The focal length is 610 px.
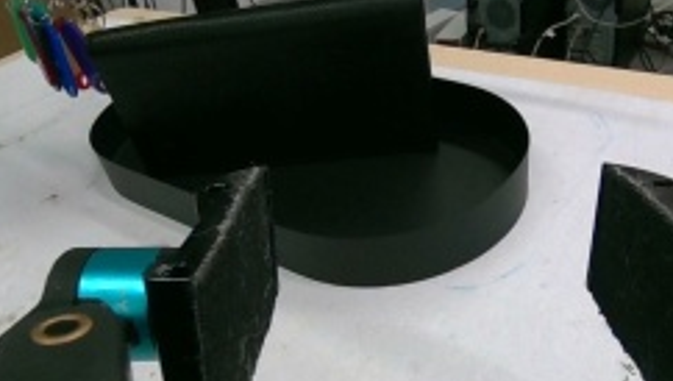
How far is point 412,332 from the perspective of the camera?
0.826ft

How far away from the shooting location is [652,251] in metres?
0.08

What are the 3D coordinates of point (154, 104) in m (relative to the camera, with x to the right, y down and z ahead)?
(-0.105, -0.049, 0.367)

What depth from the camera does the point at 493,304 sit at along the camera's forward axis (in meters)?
0.26

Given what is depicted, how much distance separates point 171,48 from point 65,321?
288 millimetres

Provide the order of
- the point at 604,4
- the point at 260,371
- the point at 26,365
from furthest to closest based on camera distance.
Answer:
the point at 604,4 > the point at 260,371 > the point at 26,365

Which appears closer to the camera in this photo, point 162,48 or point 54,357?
point 54,357

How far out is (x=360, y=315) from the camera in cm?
26.5

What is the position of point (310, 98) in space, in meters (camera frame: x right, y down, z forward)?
(-0.014, -0.051, 0.352)

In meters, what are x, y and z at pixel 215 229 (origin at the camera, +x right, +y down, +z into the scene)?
(-0.017, 0.006, 0.088)

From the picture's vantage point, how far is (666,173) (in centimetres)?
30.6

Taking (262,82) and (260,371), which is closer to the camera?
(260,371)

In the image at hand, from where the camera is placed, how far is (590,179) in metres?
0.31

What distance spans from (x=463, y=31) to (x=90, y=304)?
6.135 feet

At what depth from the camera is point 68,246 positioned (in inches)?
14.05

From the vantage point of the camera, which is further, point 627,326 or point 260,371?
point 260,371

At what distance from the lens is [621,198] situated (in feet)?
0.31

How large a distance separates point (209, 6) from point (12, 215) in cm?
118.7

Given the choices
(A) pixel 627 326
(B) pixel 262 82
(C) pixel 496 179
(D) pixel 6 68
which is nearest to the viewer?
(A) pixel 627 326

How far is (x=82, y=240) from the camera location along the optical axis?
36.0 centimetres

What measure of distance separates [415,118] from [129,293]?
0.28 metres

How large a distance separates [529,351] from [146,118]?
0.851 feet

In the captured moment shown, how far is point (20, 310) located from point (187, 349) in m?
0.28
